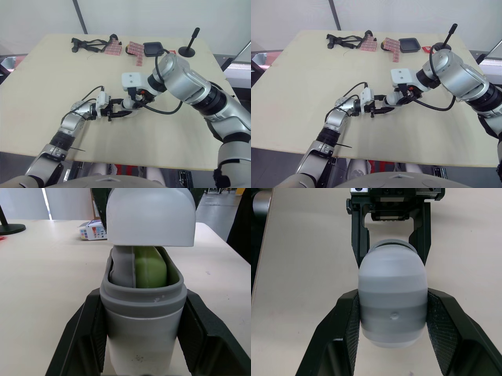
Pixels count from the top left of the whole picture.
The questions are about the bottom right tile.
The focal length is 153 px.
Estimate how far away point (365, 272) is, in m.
0.085
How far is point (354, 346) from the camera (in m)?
0.073
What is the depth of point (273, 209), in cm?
20.6
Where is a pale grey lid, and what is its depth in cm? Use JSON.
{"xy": [392, 302], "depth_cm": 7.9}
